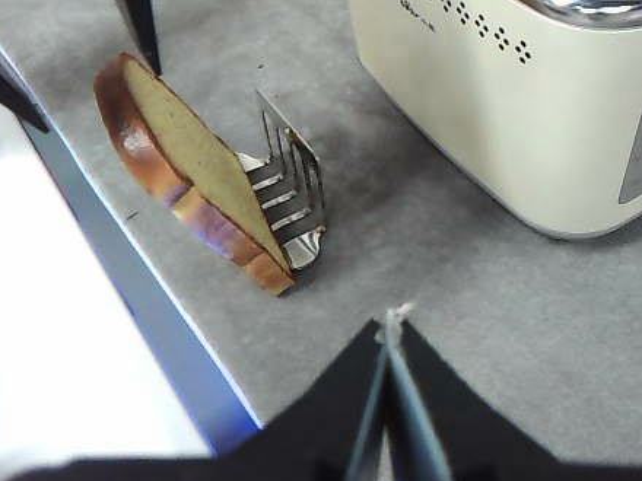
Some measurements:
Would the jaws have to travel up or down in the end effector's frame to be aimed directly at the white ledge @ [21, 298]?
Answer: Move down.
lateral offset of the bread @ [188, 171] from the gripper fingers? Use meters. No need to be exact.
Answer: It comes to 0.10 meters left.
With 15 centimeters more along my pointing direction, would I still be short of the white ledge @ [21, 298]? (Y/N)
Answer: Y
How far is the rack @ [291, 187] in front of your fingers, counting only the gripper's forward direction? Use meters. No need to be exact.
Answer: Still 0.30 meters.
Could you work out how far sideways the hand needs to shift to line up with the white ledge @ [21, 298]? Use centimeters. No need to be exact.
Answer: Something like 24 centimeters left.
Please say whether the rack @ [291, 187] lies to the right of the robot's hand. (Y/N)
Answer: N
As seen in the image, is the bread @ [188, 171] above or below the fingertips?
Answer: In the image, the bread @ [188, 171] is above the fingertips.
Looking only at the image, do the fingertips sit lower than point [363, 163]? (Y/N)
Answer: Y.
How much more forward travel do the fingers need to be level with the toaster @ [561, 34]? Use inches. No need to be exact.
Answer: About 6 inches.
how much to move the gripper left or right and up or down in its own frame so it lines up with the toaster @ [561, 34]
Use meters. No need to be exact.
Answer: Move 0.07 meters right and 0.04 meters up.
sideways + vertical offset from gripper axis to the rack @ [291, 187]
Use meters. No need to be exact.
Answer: Move 0.07 meters left and 0.08 meters down.
